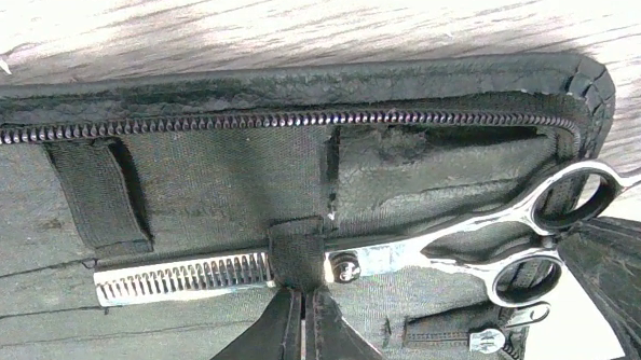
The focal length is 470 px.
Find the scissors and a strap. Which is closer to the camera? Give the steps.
Scissors: pixel (357, 260), depth ≈ 13.6 cm
Strap: pixel (94, 166), depth ≈ 10.9 cm
Depths: 10.9 < 13.6
Answer: strap
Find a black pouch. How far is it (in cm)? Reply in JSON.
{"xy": [27, 185], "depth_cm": 11.1}
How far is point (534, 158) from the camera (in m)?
0.123
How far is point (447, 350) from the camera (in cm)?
17.0
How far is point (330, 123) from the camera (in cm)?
10.6
